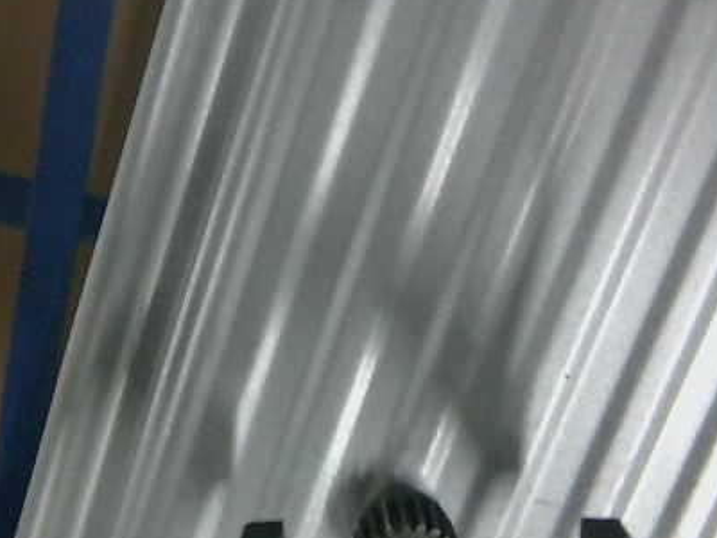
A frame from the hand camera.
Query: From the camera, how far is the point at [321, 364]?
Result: Approx. 6.6in.
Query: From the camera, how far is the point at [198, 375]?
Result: Approx. 6.6in.
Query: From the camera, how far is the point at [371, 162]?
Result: Approx. 6.2in.
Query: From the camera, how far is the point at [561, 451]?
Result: Approx. 6.7in.
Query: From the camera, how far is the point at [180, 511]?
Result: Approx. 6.8in.
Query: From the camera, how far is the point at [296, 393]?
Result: Approx. 6.6in.
